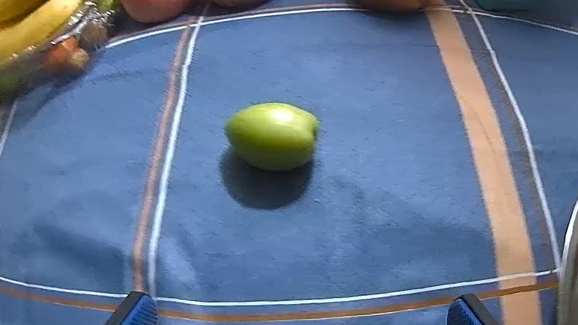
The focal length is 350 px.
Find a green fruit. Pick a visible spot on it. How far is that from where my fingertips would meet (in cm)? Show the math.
Where the fingertips would meet: pixel (298, 282), depth ≈ 13.1 cm
Green fruit: pixel (272, 136), depth ≈ 17.7 cm
Ahead = object depth − fingertip depth = 17.7 − 13.1 = 4.6 cm
Right of the fingertips ≈ -1.3 cm
Down from the fingertips ≈ -6.3 cm
Straight-line distance = √(ahead² + right² + down²) = √(4.6² + (-1.3)² + (-6.3)²) = 7.9 cm
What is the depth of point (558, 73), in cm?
21.6
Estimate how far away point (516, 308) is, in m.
0.15
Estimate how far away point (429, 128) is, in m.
0.20
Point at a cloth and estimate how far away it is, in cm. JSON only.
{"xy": [304, 293], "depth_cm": 17.0}
